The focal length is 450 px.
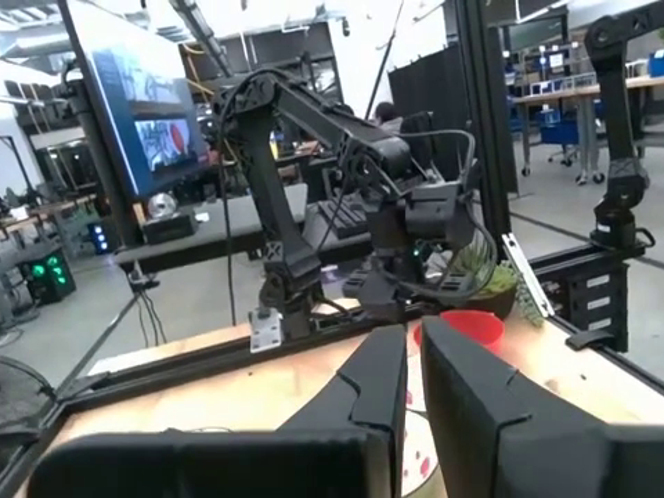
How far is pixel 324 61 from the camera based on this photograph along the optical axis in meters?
5.027

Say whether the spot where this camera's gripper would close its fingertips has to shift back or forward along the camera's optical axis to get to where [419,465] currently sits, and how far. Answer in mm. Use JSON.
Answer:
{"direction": "forward", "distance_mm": 291}

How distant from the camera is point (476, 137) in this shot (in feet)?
2.274

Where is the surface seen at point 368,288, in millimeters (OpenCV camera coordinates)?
(48, 51, 575)

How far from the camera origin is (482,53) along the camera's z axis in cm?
65.8

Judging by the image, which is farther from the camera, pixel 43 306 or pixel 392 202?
pixel 43 306

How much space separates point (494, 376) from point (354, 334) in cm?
67.3

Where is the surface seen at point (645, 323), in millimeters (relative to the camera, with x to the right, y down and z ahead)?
(1464, 346, 1970)

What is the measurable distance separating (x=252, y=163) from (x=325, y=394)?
0.622 m

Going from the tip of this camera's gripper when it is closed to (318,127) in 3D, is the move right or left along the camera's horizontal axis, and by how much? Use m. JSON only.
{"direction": "left", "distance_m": 0.034}

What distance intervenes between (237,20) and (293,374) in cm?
497.1

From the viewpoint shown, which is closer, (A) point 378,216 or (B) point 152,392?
(A) point 378,216

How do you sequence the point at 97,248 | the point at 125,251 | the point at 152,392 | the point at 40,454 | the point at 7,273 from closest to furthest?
the point at 40,454 → the point at 152,392 → the point at 125,251 → the point at 7,273 → the point at 97,248

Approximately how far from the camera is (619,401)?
1.467 feet

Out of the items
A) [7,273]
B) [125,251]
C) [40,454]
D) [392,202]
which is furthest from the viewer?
[7,273]

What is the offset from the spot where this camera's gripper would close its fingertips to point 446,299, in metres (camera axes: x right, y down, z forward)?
(0.122, 0.042, 0.430)

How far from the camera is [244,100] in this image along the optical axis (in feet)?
2.011

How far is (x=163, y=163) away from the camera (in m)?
1.184

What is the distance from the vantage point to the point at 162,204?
1148 millimetres

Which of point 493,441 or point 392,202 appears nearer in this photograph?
point 493,441

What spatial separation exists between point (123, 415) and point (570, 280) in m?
0.745

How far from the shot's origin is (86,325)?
355.7 cm

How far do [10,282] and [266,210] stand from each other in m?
4.373

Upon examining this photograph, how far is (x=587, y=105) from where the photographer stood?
4.244 metres

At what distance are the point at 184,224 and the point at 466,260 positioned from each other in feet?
2.324

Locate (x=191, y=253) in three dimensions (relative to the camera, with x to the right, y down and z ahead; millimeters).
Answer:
(-327, 12, 1075)

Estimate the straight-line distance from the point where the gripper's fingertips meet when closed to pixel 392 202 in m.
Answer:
0.432
